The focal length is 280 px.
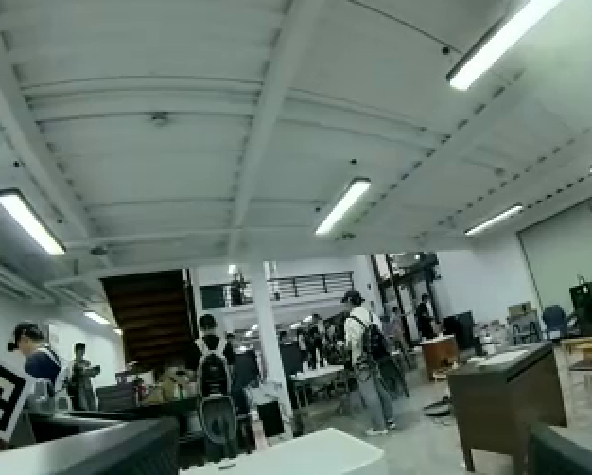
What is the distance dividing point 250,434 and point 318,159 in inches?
134.97

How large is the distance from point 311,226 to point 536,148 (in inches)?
126.07

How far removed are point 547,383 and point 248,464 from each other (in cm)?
202.9

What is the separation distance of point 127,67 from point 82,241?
2035mm

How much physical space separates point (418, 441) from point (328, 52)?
3.283m

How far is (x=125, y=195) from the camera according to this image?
275.7cm

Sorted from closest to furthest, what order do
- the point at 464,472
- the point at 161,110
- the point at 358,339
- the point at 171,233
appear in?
the point at 464,472, the point at 161,110, the point at 358,339, the point at 171,233

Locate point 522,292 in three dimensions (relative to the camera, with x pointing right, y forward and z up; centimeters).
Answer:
(366.6, 371.7, -76.8)

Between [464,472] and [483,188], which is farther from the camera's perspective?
[483,188]

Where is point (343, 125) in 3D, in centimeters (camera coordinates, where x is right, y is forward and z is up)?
(38.5, 244.8, 97.3)

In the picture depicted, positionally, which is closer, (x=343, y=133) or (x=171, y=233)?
(x=343, y=133)

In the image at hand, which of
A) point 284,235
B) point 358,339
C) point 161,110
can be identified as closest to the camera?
point 161,110

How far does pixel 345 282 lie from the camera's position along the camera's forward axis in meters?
4.697

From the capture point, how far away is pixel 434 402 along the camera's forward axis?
10.281 ft

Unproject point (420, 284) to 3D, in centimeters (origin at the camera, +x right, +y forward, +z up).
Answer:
(212.5, 454.3, -76.8)

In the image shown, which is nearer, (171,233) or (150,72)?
(150,72)

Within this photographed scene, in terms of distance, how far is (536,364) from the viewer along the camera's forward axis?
4.407 ft

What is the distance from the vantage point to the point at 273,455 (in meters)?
1.366

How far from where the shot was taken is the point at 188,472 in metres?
1.300

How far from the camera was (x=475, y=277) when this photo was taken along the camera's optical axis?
453.2 centimetres

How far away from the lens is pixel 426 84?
205.2 centimetres

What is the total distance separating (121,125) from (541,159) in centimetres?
471.4

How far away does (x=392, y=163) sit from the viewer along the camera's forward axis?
3.049 metres
